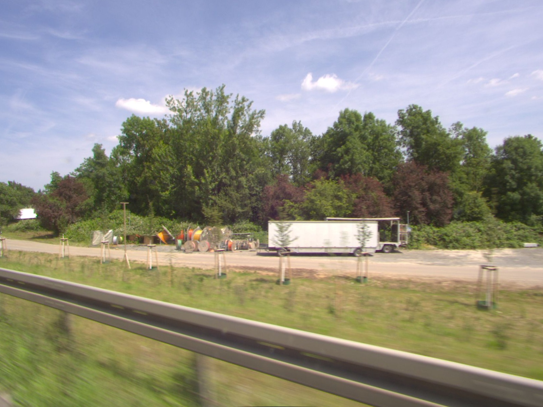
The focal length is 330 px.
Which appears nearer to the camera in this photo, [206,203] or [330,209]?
[330,209]

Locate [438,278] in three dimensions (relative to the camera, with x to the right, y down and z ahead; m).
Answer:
(11.40, 4.92, 22.48)

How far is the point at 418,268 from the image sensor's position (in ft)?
84.9

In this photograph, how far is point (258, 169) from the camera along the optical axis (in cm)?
4405

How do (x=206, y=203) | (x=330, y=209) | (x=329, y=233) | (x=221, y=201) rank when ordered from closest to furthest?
(x=329, y=233) → (x=330, y=209) → (x=221, y=201) → (x=206, y=203)

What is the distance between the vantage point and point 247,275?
70.5ft

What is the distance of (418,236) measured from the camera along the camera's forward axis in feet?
125

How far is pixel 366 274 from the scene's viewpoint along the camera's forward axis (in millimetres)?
23914

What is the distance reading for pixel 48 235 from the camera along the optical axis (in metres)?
52.6

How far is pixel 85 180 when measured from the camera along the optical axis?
64.8m

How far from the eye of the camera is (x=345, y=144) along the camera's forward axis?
148ft

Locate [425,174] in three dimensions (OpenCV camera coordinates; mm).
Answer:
(19492, -3584, 42184)

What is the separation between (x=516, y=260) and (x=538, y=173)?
1611 centimetres

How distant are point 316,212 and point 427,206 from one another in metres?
13.8

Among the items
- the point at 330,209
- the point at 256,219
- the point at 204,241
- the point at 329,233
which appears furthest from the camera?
the point at 256,219

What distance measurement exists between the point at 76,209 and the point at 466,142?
2210 inches

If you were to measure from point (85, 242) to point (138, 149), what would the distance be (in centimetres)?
2339

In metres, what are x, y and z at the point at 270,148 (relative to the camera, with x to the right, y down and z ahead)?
(-0.18, -9.56, 59.82)

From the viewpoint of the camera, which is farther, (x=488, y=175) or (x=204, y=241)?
(x=488, y=175)

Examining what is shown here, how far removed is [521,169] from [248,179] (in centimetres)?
3442

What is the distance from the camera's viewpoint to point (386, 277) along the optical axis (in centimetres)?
2292

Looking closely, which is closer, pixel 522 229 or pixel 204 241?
pixel 204 241

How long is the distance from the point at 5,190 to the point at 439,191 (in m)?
72.8
